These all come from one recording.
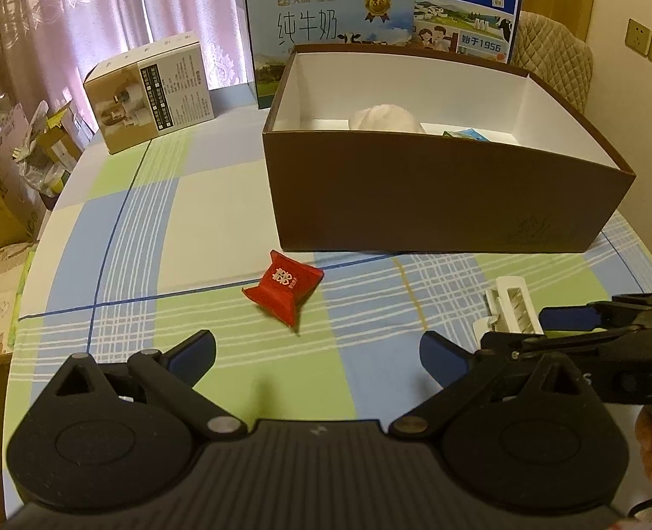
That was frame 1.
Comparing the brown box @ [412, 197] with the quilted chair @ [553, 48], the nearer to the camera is the brown box.
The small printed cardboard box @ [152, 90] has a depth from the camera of thirty-five centimetres.
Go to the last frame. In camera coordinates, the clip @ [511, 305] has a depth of twenty-one centimetres.
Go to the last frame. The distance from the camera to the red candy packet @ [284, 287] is twenty-three centimetres.
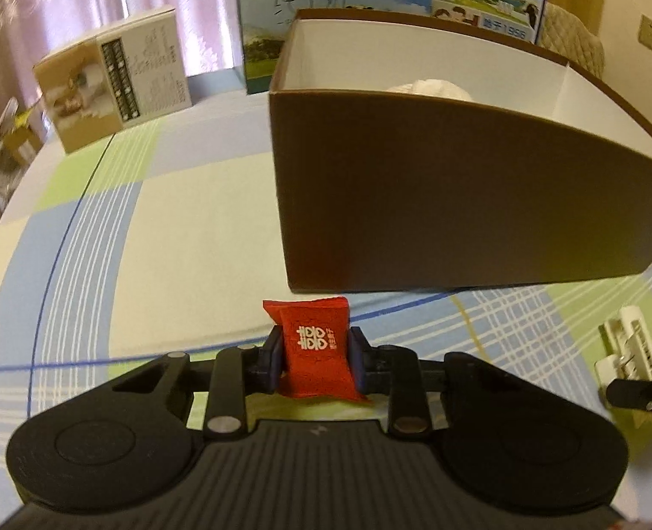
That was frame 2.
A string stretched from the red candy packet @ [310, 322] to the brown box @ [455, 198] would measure eight centimetres.
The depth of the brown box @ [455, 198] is thirteen centimetres.
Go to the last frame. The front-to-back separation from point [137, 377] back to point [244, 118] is twenty-three centimetres.
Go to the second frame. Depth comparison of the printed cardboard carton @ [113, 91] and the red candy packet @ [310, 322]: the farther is the printed cardboard carton.
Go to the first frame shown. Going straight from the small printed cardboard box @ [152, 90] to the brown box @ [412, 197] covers thirty-nine centimetres.
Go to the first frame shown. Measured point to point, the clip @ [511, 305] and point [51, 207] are one hundred nineteen centimetres apart.
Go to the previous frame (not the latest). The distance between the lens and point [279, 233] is twenty-six centimetres.
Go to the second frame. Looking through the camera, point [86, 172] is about twenty-six centimetres away.
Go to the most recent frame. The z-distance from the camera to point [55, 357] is fifteen centimetres.
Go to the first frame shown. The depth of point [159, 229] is thirty centimetres.
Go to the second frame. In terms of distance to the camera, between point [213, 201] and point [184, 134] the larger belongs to point [184, 134].
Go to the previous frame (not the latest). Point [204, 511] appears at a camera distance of four centimetres.
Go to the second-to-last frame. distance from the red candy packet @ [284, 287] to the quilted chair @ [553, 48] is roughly eighty-five centimetres
